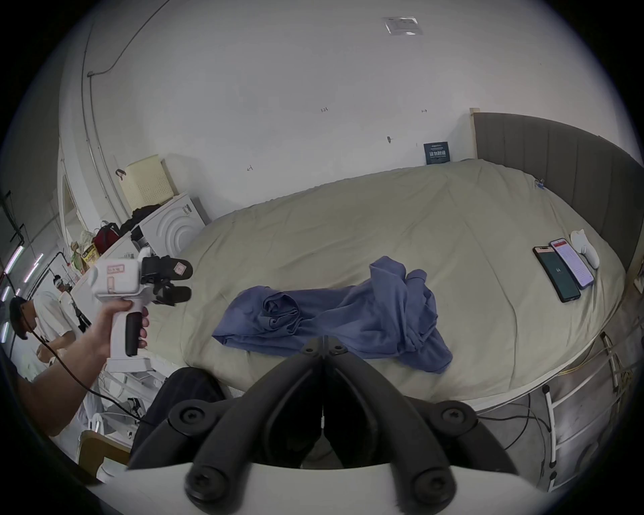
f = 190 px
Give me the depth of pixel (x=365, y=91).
0.832 meters
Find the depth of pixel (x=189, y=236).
1.270 meters
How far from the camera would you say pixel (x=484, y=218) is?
0.401 meters
